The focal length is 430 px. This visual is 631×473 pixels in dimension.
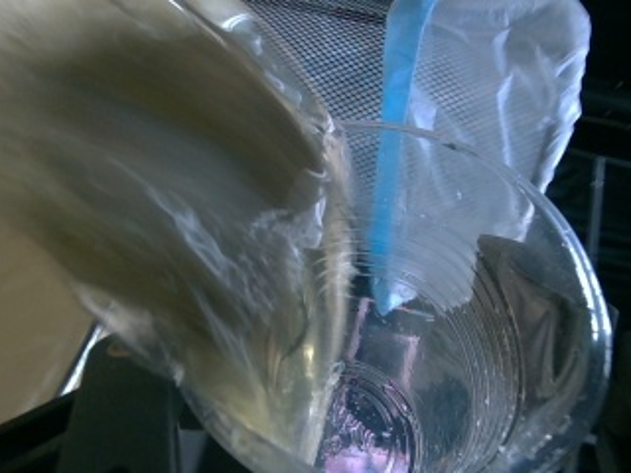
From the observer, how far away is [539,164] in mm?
226

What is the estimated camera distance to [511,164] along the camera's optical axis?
0.746 feet

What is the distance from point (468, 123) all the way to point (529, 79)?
3.8cm

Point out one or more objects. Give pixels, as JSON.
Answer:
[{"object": "cup", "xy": [385, 326]}]

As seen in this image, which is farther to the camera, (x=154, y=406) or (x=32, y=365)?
(x=32, y=365)

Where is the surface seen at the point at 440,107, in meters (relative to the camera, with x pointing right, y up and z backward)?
(0.068, 0.070, -0.230)

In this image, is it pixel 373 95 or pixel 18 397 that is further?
pixel 18 397

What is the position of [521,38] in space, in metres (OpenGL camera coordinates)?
(0.113, 0.109, -0.231)

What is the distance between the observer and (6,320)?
0.253m

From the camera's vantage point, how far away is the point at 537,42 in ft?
0.749

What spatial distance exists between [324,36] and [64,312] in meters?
0.257

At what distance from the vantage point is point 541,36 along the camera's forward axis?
229 mm

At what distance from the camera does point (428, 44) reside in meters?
0.233

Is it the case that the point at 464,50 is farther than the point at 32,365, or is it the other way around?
the point at 32,365

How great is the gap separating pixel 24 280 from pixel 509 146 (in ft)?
0.950

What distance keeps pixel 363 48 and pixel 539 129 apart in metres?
0.109

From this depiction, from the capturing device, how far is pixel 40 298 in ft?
0.912

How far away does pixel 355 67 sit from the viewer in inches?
9.87
